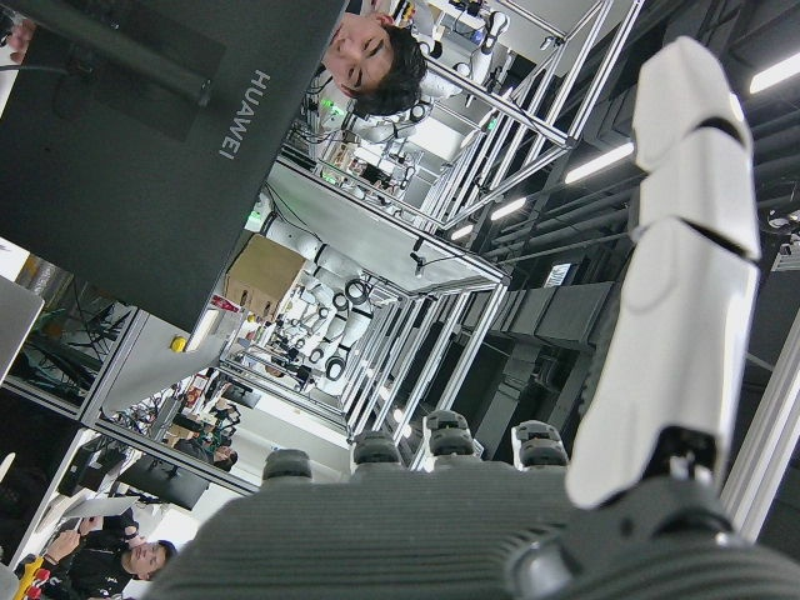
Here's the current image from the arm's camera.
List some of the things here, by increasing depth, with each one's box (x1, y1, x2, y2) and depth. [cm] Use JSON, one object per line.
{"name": "black computer monitor", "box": [0, 0, 345, 331], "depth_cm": 69.0}
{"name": "silver laptop", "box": [0, 276, 44, 384], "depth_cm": 77.2}

